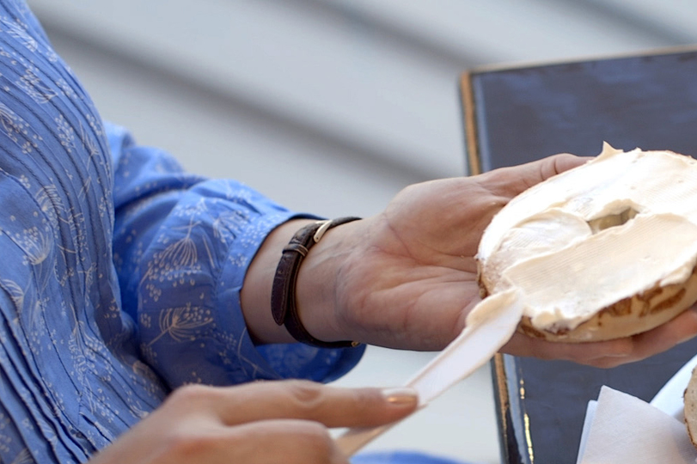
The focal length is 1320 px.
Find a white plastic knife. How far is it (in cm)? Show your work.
Position in the image: (455, 359)
Edges: (345, 454), (521, 299)
Span in pixels = sqrt((521 - 345)**2 + (454 - 299)**2) = 235 px
Real span ~ 8.6 cm
Distance = focal length * real span / span in pixels = 1320 * 8.6 / 235 = 48.3 cm
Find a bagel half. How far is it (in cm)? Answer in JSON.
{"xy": [613, 244], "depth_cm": 53.0}
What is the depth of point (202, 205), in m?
0.61
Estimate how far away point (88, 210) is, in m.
0.56
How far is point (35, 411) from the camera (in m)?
0.50
